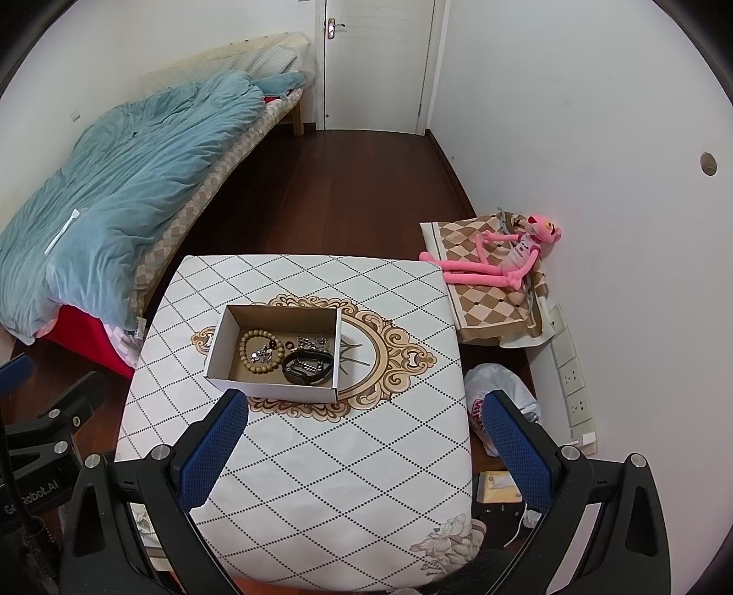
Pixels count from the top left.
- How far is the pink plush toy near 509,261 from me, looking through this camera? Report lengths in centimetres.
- 78.9 centimetres.
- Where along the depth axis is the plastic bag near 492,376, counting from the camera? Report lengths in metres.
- 0.772 metres.
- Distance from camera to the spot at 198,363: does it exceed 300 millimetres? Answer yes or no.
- Yes.
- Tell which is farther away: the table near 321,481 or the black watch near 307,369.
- The black watch.
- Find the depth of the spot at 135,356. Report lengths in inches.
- 19.8 inches.
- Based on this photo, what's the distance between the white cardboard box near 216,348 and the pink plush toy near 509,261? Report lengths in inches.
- 32.1 inches.
